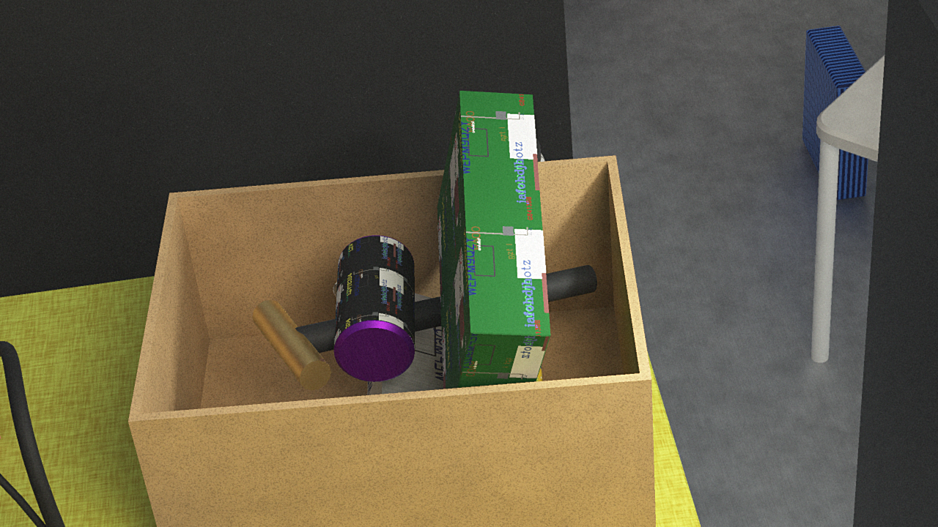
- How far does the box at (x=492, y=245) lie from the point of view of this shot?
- Roughly 1.37 m.
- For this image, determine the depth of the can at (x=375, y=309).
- Roughly 1.46 m.
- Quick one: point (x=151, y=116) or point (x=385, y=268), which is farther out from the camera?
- Point (x=151, y=116).
